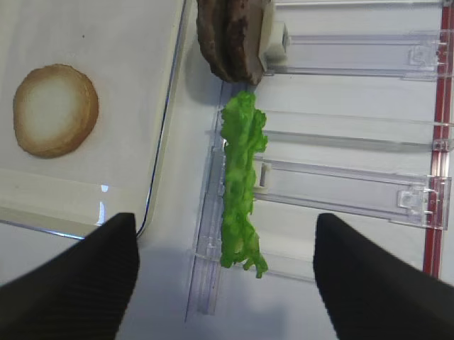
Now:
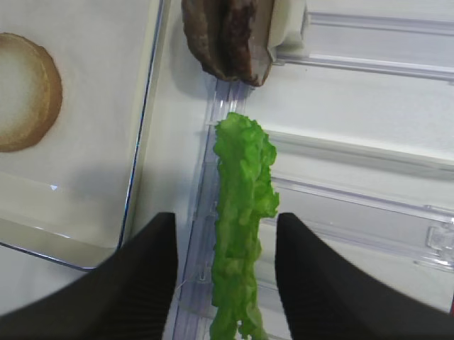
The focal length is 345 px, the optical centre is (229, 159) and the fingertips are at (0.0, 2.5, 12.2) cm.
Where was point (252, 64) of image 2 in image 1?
[247, 62]
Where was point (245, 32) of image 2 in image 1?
[241, 37]
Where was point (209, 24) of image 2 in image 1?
[215, 33]
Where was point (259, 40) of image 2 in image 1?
[252, 49]
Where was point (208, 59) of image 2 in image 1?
[215, 59]
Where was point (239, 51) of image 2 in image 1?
[237, 50]
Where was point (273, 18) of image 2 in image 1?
[261, 33]
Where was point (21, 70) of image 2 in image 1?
[67, 90]
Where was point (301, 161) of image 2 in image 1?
[291, 147]
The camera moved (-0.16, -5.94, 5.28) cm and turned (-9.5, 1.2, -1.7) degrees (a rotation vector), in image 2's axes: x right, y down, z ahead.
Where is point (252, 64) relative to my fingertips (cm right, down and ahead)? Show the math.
In image 1: (247, 62)
Lens distortion: small
Corrected for the turn = (247, 62) rotated by (9.5, -1.2, 1.7) degrees = (245, -3)
Parallax in y = -3 - 64 = -67 px
Pixels from centre = -3 - 159 = -162 px
Depth = (focal length × move down - pixels from centre × move ahead) / parallax = (345 × (-5.94) - (-162) × 5.28) / (-67) = (-2049.3 - (-855.36)) / (-67) = -1193.94 / (-67) = 17.8 cm
Right of the camera = (x - centre x) × depth / focal length = (252 - 229) × 17.8 / 345 = 1.2 cm
Down from the camera = (y - centre y) × depth / focal length = (64 - 159) × 17.8 / 345 = -4.9 cm
Offset = (right, down, depth) - fingertips = (1.2, -4.9, 17.8) - (0.0, 2.5, 12.2) = (1.2, -7.4, 5.6) cm
Between the fingers? no
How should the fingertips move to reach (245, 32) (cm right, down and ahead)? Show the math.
In image 1: (241, 37)
Lens distortion: small
Corrected for the turn = (241, 37) rotated by (9.5, -1.2, 1.7) degrees = (239, -32)
Parallax in y = -32 - 32 = -64 px
Pixels from centre = -32 - 159 = -191 px
Depth = (focal length × move down - pixels from centre × move ahead) / parallax = (345 × (-5.94) - (-191) × 5.28) / (-64) = (-2049.3 - (-1008.48)) / (-64) = -1040.82 / (-64) = 16.3 cm
Right of the camera = (x - centre x) × depth / focal length = (245 - 229) × 16.3 / 345 = 0.8 cm
Down from the camera = (y - centre y) × depth / focal length = (32 - 159) × 16.3 / 345 = -6.0 cm
Offset = (right, down, depth) - fingertips = (0.8, -6.0, 16.3) - (0.0, 2.5, 12.2) = (0.8, -8.5, 4.1) cm
Between the fingers? no
